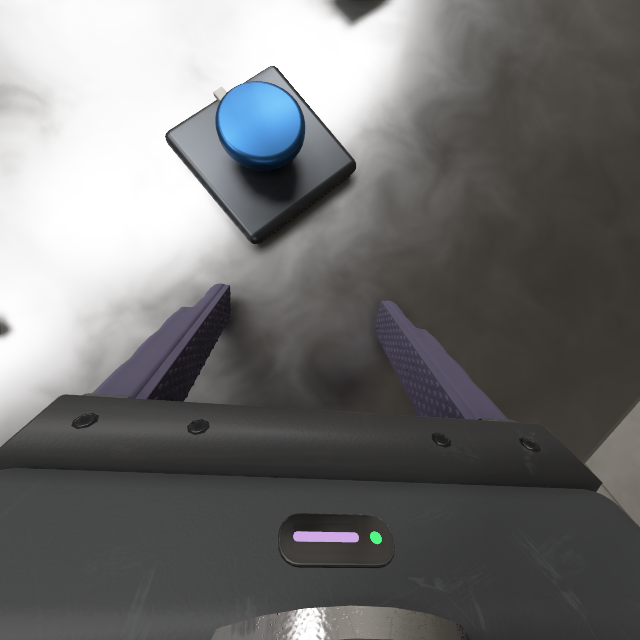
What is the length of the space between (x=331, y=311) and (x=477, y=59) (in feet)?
0.824

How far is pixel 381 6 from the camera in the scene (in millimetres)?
248

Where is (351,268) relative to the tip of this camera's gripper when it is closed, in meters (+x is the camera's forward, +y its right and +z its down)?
(0.013, 0.033, -0.030)

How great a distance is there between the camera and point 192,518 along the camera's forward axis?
0.049 m

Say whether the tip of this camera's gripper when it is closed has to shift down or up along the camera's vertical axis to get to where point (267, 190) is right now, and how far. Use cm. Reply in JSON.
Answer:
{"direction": "up", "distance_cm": 8.2}

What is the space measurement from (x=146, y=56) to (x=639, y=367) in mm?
450

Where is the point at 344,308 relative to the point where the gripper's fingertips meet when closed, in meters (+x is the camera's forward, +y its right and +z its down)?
(0.009, 0.028, -0.001)

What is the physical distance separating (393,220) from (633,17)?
12.45 inches

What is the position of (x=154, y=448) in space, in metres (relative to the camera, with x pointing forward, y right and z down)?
(0.062, -0.034, 0.026)

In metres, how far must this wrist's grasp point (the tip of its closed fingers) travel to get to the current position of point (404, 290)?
0.076

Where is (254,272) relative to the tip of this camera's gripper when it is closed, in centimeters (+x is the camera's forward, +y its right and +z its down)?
(0.5, -3.7, -2.6)

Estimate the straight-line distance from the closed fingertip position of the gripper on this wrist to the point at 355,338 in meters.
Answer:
0.042

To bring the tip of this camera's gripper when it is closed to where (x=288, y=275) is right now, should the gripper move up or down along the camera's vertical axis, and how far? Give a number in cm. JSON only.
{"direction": "up", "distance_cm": 2.4}

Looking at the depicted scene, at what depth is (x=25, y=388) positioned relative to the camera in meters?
0.188

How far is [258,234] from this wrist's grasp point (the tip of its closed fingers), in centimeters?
6.0

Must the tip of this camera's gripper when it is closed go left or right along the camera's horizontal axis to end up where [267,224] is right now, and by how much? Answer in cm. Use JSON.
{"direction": "left", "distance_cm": 2.6}

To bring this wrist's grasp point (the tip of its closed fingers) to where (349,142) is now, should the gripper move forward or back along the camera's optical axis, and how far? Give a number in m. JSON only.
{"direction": "forward", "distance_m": 0.024}

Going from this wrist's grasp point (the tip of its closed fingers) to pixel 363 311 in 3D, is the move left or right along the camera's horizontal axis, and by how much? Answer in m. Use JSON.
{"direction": "right", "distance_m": 0.042}

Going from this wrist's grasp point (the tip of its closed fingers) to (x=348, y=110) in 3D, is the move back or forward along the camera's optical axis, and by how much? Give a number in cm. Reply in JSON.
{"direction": "forward", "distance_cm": 2.6}

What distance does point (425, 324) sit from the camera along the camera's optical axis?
22.3cm
